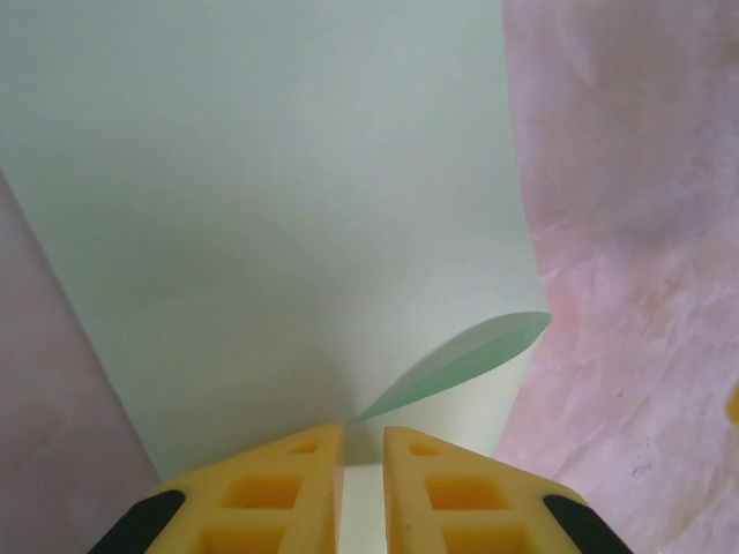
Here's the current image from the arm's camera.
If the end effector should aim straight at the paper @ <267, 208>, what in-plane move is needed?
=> left 1.7 cm / up 4.8 cm
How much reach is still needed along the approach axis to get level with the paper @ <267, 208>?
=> about 0.8 cm
